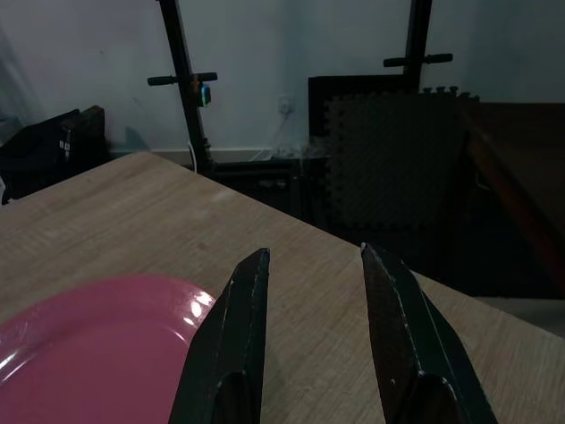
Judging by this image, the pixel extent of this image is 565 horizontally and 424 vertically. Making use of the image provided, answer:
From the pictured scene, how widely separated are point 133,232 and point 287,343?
0.218 m

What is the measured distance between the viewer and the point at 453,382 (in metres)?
0.065

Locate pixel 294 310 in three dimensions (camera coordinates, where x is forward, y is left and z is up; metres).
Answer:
(0.292, -0.010, -0.078)

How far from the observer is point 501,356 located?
24.8 centimetres

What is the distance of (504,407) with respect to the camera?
220mm

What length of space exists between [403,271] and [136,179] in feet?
1.503

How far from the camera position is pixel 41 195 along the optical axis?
464 millimetres

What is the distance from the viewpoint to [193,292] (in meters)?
0.306

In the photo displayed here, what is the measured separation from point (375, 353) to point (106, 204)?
16.58 inches

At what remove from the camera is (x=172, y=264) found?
0.344 metres

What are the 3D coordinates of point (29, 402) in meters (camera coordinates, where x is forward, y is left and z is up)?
(0.244, 0.166, -0.125)

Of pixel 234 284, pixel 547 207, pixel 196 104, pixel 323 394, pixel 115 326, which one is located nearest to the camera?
pixel 234 284

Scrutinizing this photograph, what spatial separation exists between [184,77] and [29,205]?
2.960 ft

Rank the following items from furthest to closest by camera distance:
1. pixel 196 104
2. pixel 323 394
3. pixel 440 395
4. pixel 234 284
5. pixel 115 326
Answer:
1. pixel 196 104
2. pixel 115 326
3. pixel 323 394
4. pixel 234 284
5. pixel 440 395

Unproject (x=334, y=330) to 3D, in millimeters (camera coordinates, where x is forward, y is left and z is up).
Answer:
(274, -39, -88)

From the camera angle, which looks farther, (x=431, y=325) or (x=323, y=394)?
(x=323, y=394)

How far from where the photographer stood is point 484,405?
6.2 centimetres

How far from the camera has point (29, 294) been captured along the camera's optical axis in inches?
12.77

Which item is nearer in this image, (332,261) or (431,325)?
(431,325)

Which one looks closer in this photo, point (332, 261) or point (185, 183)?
point (332, 261)

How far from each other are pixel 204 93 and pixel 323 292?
1099mm

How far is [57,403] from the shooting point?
0.242 meters

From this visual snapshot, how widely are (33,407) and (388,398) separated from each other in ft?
0.856
